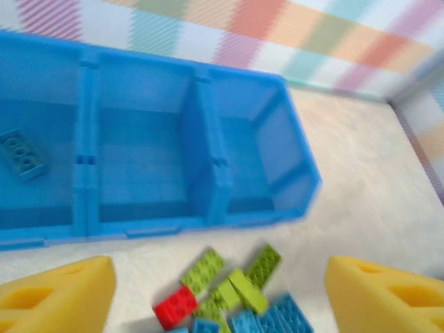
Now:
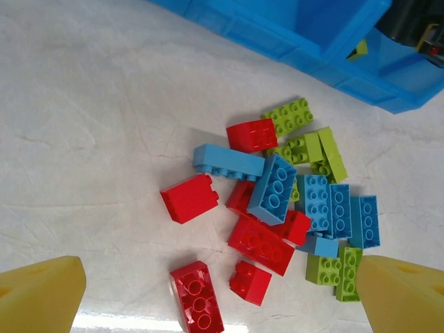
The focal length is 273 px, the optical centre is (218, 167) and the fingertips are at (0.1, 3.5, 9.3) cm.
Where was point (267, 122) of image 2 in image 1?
[183, 291]
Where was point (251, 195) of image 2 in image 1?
out of view
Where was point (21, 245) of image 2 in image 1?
out of view
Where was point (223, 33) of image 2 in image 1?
[125, 238]
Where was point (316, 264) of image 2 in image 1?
out of view
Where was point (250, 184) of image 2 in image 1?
out of view
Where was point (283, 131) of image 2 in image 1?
[201, 288]
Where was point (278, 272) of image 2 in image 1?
out of view
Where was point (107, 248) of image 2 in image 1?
out of view
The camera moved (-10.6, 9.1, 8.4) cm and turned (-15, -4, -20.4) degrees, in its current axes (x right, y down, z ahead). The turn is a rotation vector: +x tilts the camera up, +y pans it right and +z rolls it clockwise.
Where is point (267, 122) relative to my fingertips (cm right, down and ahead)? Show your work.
In image 1: (183, 291)
Lens distortion: small
Without the rotation = (183, 291) rotated by (15, 4, 20.4) degrees = (178, 198)
Shift in x = 178 - 267 = -89 px
Pixels from centre = 178 - 218 = -40 px
Depth = (focal length * move right - pixels from centre * move ahead) / shift = (273 * (-10.6) - (-40) * 8.4) / (-89) = (-2893.8 - (-336)) / (-89) = -2557.8 / (-89) = 28.7 cm
Right of the camera = (x - centre x) * depth / focal length = (267 - 218) * 28.7 / 273 = 5.2 cm
Down from the camera = (y - centre y) * depth / focal length = (122 - 167) * 28.7 / 273 = -4.7 cm
From the fingertips = (right, down, depth) - fingertips = (5.2, -4.7, 28.7) - (0.1, 3.5, 9.3) = (5.1, -8.2, 19.4) cm
Between the fingers? no
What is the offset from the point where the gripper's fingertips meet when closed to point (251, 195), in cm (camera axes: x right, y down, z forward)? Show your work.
In image 1: out of view, so can't triangulate
Depth by eye ~ 27.0 cm
Right of the camera = (x - centre x) * depth / focal length = (251 - 218) * 27.0 / 273 = 3.3 cm
Down from the camera = (y - centre y) * depth / focal length = (195 - 167) * 27.0 / 273 = 2.8 cm
From the fingertips = (right, down, depth) - fingertips = (3.3, 2.8, 27.0) - (0.1, 3.5, 9.3) = (3.2, -0.7, 17.7) cm
Between the fingers? no
